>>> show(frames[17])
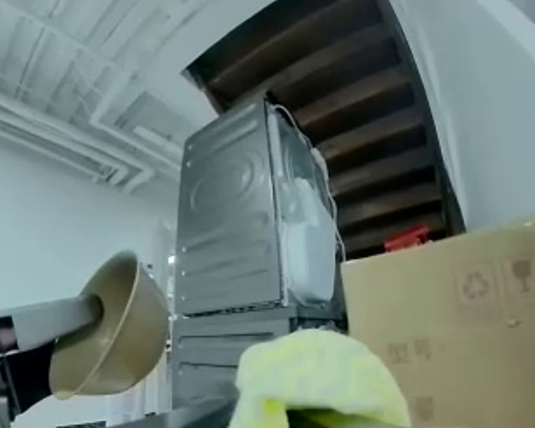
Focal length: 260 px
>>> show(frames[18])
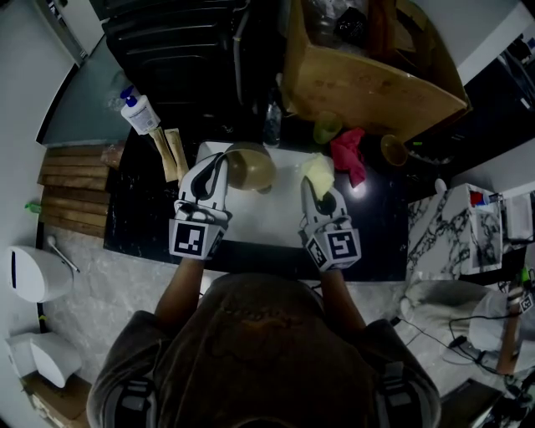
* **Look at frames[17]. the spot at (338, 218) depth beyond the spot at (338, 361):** 6.4 feet
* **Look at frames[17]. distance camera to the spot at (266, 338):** 2.1 feet
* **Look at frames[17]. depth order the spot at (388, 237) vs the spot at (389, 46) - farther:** the spot at (388, 237)
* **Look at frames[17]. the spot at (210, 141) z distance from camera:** 3.6 feet
